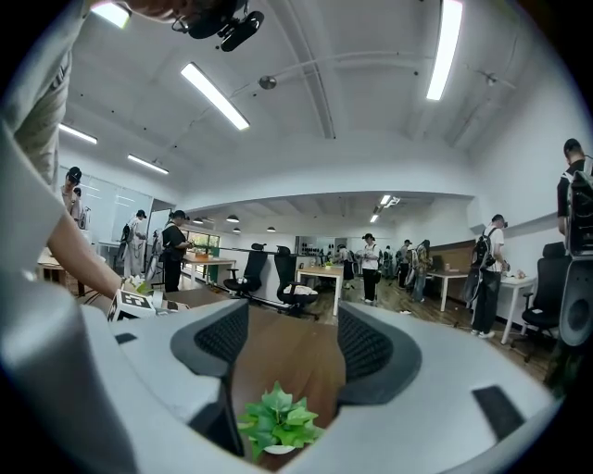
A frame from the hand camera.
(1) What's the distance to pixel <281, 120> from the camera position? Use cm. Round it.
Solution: 232 cm.
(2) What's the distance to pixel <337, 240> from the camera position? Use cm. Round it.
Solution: 512 cm.
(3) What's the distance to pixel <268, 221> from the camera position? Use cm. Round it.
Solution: 600 cm.
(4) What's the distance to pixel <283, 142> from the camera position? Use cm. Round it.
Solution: 287 cm.
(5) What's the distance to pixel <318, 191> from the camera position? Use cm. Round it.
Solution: 247 cm.
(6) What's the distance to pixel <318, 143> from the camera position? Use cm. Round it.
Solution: 257 cm.
